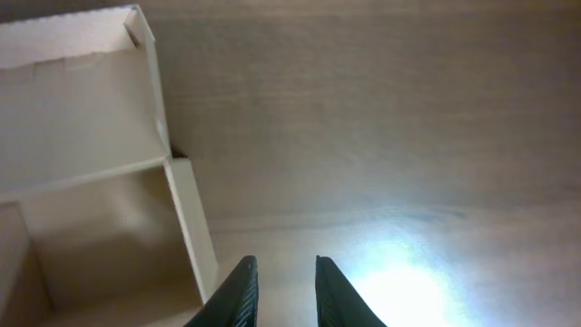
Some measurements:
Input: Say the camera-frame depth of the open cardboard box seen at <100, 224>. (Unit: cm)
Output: 33.6 cm
